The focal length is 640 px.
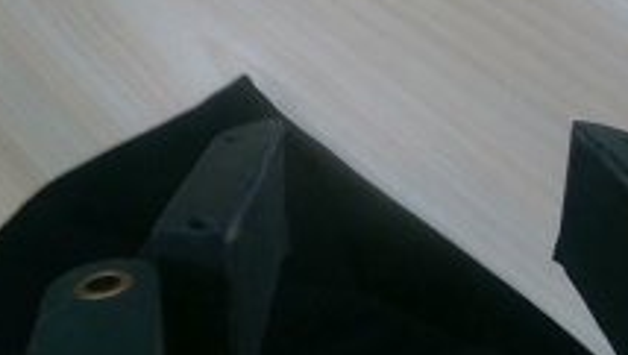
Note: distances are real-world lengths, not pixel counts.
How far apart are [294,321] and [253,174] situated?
0.357ft

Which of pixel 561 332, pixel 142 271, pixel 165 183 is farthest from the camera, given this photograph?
pixel 165 183

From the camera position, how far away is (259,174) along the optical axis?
0.085 meters

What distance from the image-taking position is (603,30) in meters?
0.213

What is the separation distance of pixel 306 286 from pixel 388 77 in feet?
0.246

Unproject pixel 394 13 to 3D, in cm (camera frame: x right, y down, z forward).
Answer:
(2.9, -6.0, 22.6)

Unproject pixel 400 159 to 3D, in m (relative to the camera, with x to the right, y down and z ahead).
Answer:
(0.028, -0.006, 0.202)

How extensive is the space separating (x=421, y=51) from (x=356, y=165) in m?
0.049

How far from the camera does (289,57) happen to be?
222 millimetres

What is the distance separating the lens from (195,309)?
7.2 centimetres

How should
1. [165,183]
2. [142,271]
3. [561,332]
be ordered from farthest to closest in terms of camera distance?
[165,183] > [561,332] > [142,271]

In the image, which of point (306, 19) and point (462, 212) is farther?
point (306, 19)

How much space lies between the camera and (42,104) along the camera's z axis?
0.226 m

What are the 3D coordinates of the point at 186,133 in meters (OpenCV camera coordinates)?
(-0.041, -0.015, 0.213)

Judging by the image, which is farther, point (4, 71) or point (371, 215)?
point (4, 71)

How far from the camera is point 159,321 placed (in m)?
0.063

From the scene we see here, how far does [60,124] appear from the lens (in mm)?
222

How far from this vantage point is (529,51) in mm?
213

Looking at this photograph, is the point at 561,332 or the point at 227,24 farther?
the point at 227,24

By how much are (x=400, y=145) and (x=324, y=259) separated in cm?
4.4

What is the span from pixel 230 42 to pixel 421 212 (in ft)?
0.303

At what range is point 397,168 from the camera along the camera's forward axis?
0.201 meters
